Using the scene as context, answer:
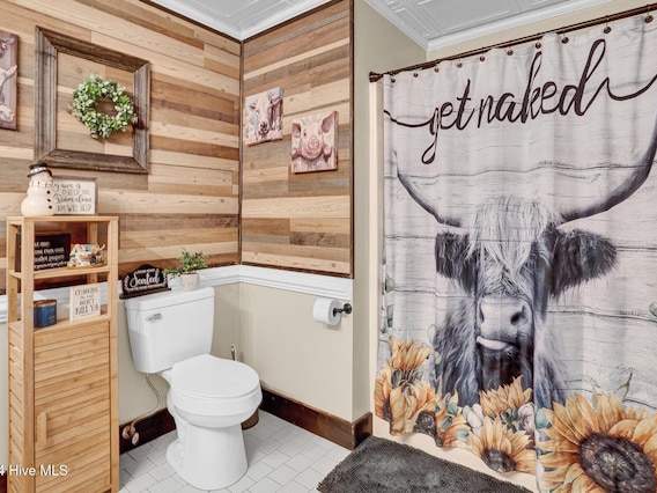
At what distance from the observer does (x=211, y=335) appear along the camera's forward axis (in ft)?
7.47

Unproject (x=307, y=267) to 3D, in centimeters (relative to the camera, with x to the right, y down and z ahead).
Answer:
(-12, 12, 231)

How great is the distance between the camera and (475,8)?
2.31m

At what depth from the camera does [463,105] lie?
75.6 inches

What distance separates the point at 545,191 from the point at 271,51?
174 centimetres

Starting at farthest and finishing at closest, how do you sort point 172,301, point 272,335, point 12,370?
point 272,335
point 172,301
point 12,370

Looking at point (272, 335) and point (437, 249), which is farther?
point (272, 335)

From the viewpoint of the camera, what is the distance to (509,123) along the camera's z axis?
1.80m

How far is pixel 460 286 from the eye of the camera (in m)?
1.95

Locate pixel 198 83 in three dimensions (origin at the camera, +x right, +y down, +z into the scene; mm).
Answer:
(-768, -960, 2417)

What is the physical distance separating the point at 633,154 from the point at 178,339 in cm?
218

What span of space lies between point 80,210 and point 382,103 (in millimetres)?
1612

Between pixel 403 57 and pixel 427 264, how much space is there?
4.37 feet

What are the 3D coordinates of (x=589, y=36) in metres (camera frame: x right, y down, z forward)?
(1.04, -0.84, 1.62)

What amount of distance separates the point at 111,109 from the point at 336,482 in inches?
82.9

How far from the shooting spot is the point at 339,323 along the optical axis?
2.19 metres

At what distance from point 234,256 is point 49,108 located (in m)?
1.24

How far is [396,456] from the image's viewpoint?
81.8 inches

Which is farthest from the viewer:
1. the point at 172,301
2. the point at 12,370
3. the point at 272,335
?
the point at 272,335

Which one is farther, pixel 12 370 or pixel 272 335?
pixel 272 335

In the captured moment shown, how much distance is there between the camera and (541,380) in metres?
1.72

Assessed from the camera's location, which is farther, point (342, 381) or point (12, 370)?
point (342, 381)

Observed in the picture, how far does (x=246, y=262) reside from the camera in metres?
2.64
